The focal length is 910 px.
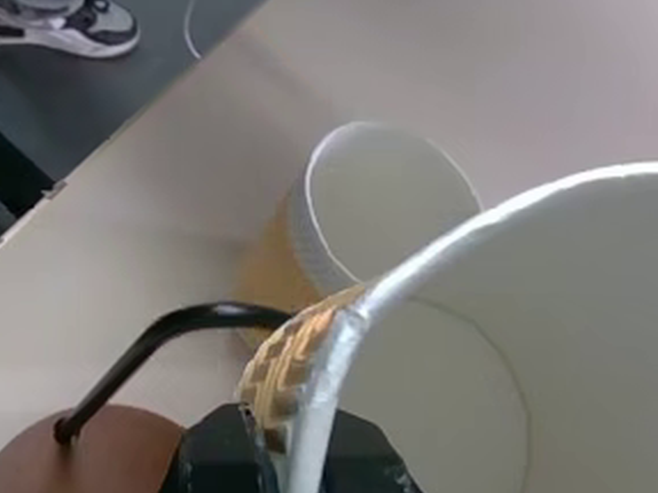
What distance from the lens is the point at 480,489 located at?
0.152 metres

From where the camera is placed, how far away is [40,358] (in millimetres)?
320

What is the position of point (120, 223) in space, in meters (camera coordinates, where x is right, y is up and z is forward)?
(-0.083, 0.009, 0.361)

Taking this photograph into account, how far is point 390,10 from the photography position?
510 mm

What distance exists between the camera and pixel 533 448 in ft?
0.495

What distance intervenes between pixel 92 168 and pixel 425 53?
21.5cm

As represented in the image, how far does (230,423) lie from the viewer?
79 millimetres

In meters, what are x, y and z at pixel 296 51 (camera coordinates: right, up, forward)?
(-0.016, 0.094, 0.457)

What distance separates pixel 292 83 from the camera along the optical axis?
1.461 ft

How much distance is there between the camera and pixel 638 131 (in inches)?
22.82

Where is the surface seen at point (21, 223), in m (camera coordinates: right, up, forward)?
(-0.118, 0.009, 0.340)

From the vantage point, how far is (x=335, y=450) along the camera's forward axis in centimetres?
7.6

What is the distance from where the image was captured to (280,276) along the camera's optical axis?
31.9 centimetres

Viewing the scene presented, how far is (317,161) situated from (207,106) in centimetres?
11.9
